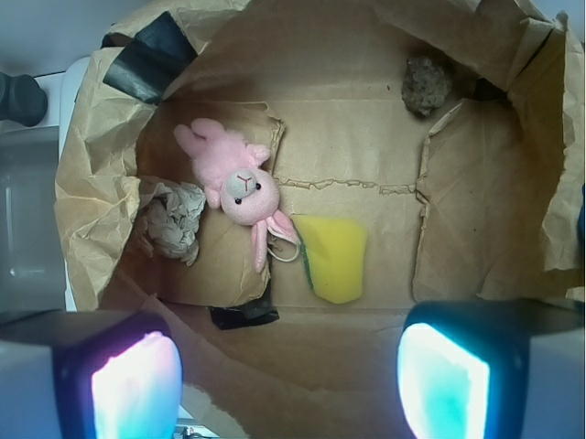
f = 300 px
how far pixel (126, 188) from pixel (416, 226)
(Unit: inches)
7.3 in
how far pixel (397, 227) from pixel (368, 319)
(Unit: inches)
2.8 in
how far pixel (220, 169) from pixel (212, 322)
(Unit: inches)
4.3 in
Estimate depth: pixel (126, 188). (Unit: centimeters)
13.3 cm
